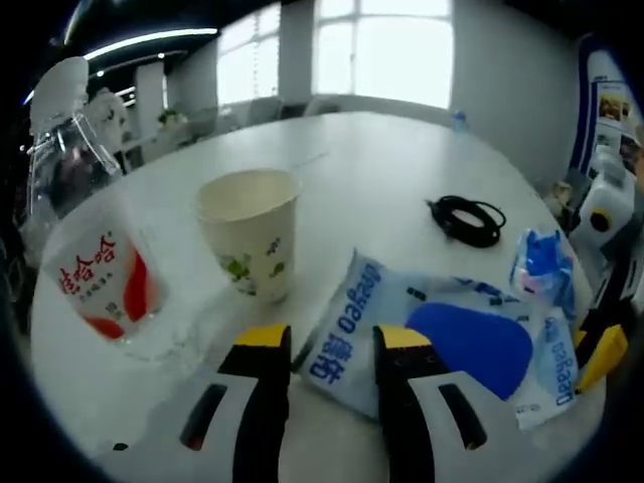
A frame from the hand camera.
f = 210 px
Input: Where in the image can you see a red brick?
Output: No red brick in view, so I can't say.
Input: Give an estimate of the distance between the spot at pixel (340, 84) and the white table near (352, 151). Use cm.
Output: ~236.6 cm
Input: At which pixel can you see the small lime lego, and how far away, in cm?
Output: I don't see any small lime lego in this image.
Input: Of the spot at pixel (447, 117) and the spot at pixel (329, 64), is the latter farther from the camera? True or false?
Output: true
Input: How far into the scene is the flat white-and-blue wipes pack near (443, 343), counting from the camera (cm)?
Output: ~10.7 cm
